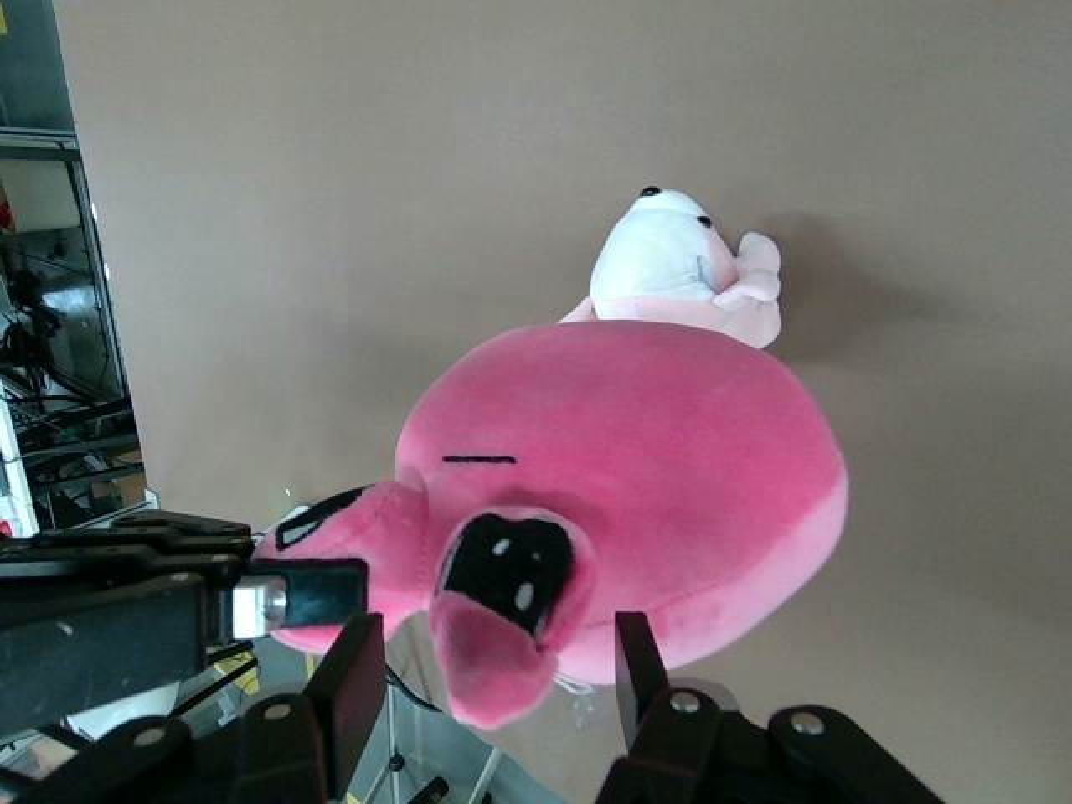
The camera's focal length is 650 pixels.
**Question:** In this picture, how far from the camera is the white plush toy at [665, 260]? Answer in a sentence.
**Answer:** Looking through the camera, the white plush toy at [665, 260] is about 43.0 centimetres away.

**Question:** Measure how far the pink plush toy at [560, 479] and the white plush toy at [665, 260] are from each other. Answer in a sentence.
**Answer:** The vector from the pink plush toy at [560, 479] to the white plush toy at [665, 260] has a length of 26.9 centimetres.

